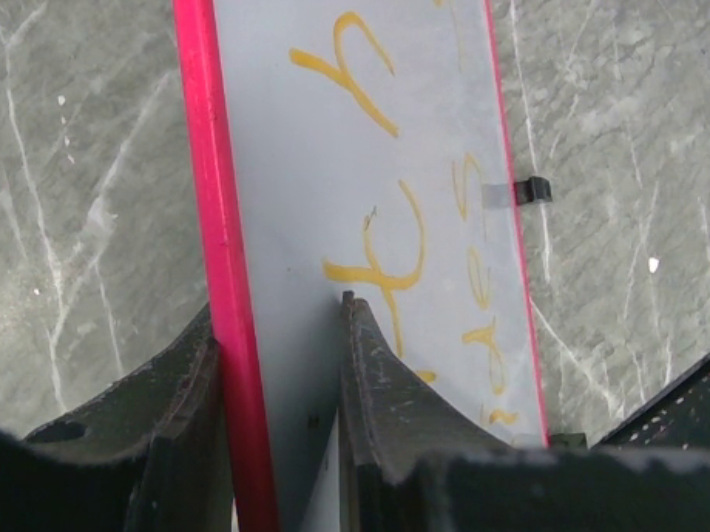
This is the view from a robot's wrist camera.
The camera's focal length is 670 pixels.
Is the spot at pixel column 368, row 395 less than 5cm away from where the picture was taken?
No.

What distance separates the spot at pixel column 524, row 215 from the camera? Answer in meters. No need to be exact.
About 0.41m.

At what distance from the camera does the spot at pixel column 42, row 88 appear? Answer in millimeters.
About 315mm.

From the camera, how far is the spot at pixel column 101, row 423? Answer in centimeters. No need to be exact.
About 8cm.

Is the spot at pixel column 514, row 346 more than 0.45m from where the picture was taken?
No.

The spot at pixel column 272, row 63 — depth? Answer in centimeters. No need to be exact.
About 13cm.

